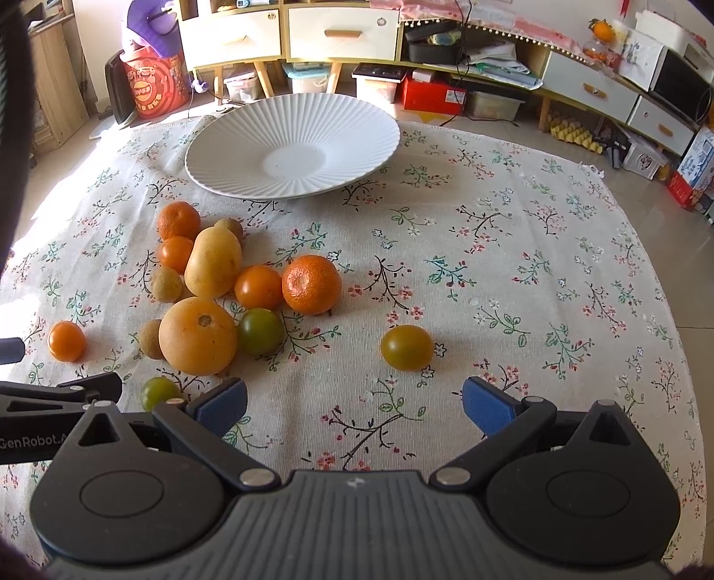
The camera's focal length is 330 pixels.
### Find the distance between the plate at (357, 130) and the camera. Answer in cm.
31.6

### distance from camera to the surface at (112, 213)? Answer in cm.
26.9

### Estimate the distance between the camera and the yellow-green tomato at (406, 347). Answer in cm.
18.6

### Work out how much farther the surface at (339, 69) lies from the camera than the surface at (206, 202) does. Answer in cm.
67.8

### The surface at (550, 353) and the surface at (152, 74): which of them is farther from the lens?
surface at (152, 74)

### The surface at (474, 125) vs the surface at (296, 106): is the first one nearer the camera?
No.

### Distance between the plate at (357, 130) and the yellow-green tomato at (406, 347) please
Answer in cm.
24.5

